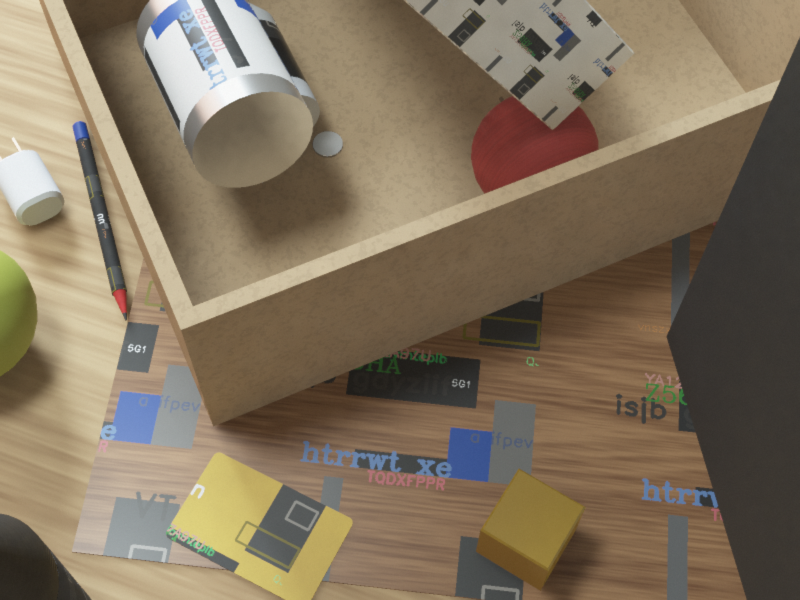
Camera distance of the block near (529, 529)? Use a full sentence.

The block near (529, 529) has a depth from the camera of 62.1 centimetres.

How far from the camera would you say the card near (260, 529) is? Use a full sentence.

The camera sees the card near (260, 529) at a depth of 66.0 centimetres.

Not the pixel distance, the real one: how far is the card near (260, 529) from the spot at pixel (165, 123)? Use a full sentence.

The vector from the card near (260, 529) to the spot at pixel (165, 123) has a length of 27.2 centimetres.

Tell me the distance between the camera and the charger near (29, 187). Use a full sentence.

The charger near (29, 187) lies at roughly 73.2 centimetres from the camera.

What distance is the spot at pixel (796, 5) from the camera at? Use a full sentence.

The spot at pixel (796, 5) appears at a camera distance of 70.8 centimetres.

